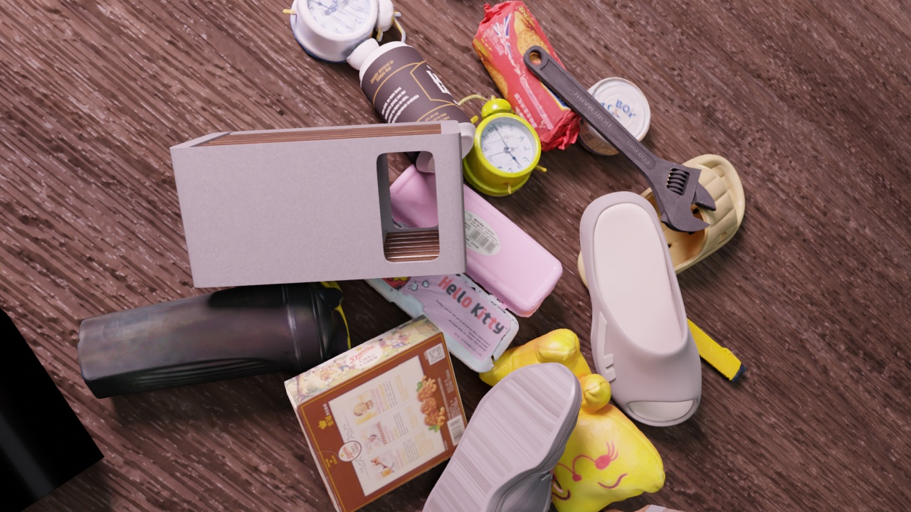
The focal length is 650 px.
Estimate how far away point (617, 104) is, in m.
0.749
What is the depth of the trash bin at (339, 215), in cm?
57.6
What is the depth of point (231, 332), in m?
0.540
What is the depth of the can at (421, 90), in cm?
67.0
